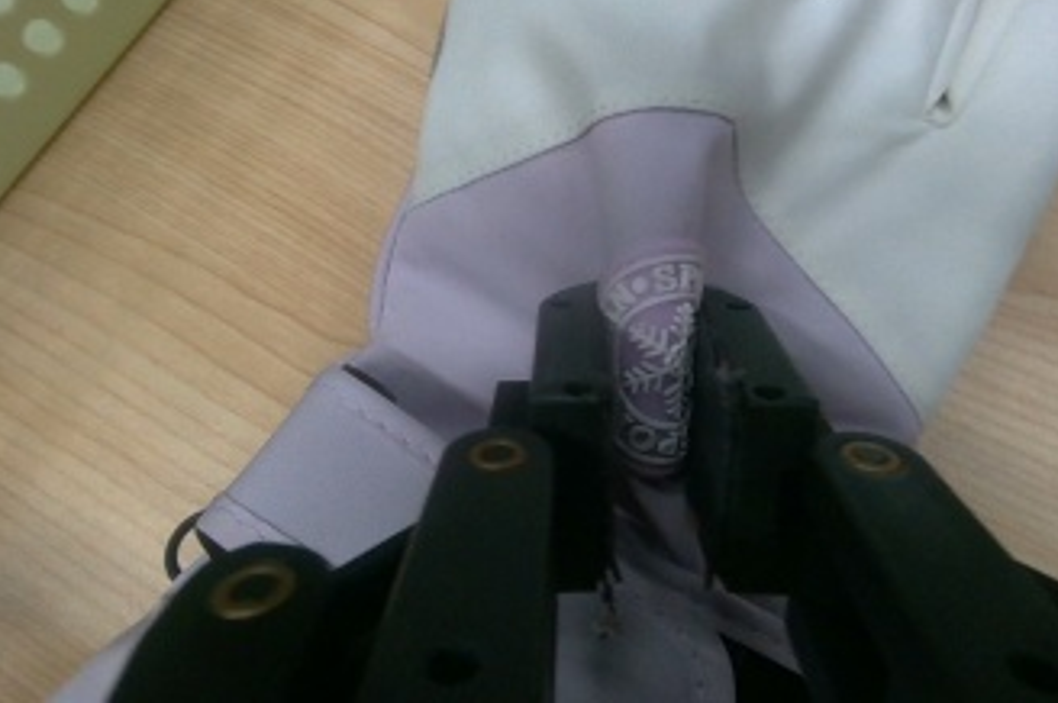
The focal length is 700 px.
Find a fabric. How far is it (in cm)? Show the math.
Position in the image: (766, 114)
Edges: (428, 116), (962, 359)
Span in the image = √((962 - 428)² + (359 - 116)²) = 587 px
True span ≈ 9.7 cm
Distance = focal length · true span / span in the image = 700 · 9.7 / 587 = 11.6 cm
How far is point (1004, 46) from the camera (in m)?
0.108
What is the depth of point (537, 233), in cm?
10.4
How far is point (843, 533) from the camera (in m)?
0.063
